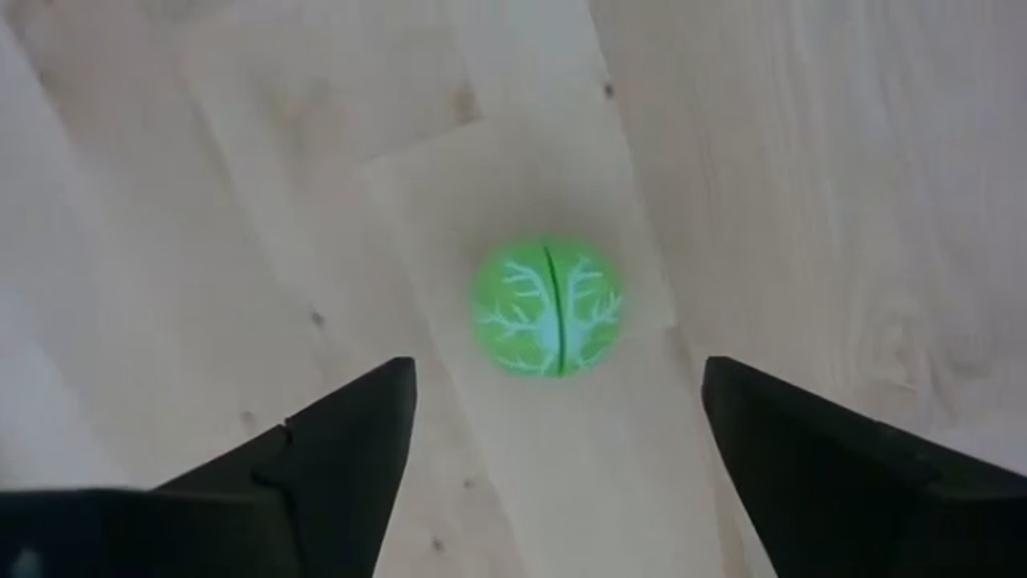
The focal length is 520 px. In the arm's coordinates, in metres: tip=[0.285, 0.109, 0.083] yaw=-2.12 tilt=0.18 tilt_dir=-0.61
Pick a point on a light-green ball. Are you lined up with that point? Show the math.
Light-green ball: at (548, 309)
Going straight down, the gripper lands at: (549, 327)
Offset right in the image ≈ 0.000 m
Offset up in the image ≈ 0.006 m
Image right, in the arm's axes = (cos(yaw), sin(yaw)) = (cos(-2.12), sin(-2.12)) = (-0.522, -0.853)
Image up, in the arm's axes = (-sin(yaw), cos(yaw)) = (0.853, -0.522)
Move = offset right × image right + offset up × image up = 0.000 × (-0.522, -0.853) + 0.006 × (0.853, -0.522) = (0.005, -0.003) m
Target = tip + move = (0.285, 0.109) + (0.005, -0.003) = (0.290, 0.106) m
Distance to move = √(0.005² + (-0.003)²) = 0.006 m
Lined up (within 0.02 m)? 0.006 < 0.02, so yes
